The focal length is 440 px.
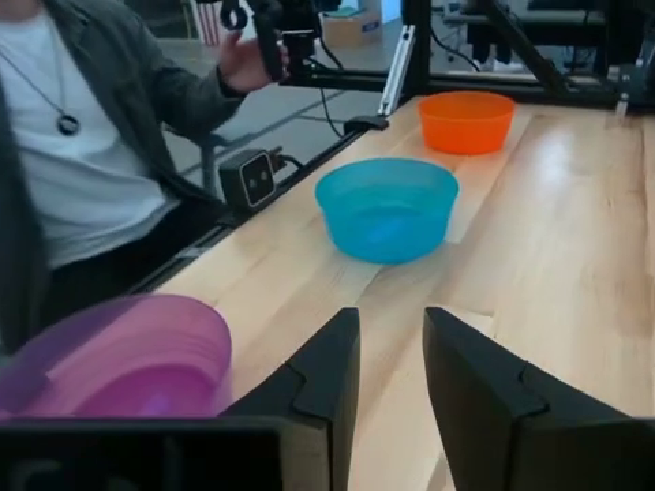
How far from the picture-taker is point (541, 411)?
0.058m

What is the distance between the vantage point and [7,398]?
224 millimetres

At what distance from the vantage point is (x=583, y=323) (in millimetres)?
275

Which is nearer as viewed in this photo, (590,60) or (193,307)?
(193,307)

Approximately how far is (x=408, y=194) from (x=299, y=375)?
363 millimetres

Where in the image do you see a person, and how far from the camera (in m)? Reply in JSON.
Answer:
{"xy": [52, 130], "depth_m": 0.481}

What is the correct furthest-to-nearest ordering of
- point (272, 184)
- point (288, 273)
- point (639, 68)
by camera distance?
1. point (639, 68)
2. point (272, 184)
3. point (288, 273)

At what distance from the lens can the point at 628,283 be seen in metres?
0.303

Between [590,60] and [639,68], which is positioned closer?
[639,68]

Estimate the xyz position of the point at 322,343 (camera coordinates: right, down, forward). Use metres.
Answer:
(-0.001, 0.019, 0.084)

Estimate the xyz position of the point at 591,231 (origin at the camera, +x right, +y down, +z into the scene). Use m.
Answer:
(0.226, -0.012, 0.363)

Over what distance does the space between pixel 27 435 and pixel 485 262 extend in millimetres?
338

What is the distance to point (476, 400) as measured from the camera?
73mm

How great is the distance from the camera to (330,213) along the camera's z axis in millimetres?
348

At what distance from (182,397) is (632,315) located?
28.7 centimetres

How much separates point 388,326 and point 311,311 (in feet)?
0.181

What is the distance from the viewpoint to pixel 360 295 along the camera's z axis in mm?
322

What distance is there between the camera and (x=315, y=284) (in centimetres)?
33.8
